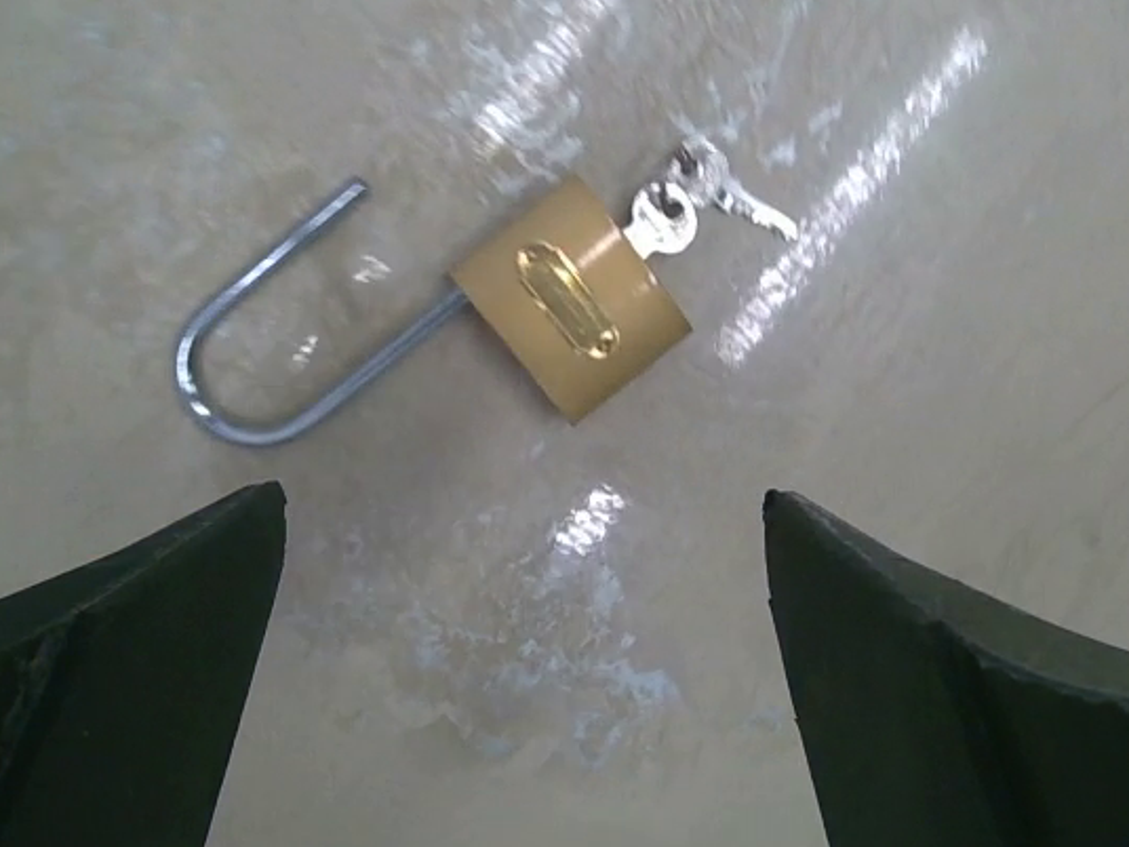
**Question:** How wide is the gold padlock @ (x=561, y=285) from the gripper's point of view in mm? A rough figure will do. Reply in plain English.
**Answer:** The gold padlock @ (x=561, y=285) is roughly 43 millimetres across.

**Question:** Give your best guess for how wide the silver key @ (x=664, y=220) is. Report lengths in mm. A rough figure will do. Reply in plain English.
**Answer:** The estimated width of the silver key @ (x=664, y=220) is 20 millimetres.

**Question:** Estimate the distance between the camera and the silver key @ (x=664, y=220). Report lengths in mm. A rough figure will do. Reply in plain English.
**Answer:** Looking through the camera, the silver key @ (x=664, y=220) is about 241 millimetres away.

